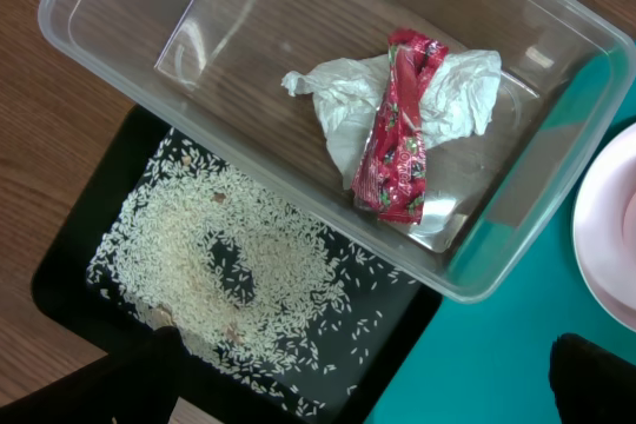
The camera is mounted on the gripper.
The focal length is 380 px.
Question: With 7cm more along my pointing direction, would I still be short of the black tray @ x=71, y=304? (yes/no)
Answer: yes

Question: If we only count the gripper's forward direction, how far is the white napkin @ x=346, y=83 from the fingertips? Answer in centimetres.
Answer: 20.1cm or so.

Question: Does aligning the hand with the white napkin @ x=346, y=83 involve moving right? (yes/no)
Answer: no

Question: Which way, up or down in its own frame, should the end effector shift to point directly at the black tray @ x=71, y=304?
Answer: For pointing at the black tray @ x=71, y=304, the required vertical shift in gripper coordinates is down.

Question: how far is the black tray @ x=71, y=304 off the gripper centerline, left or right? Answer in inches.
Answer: 9.6in to the left to line up with the black tray @ x=71, y=304.

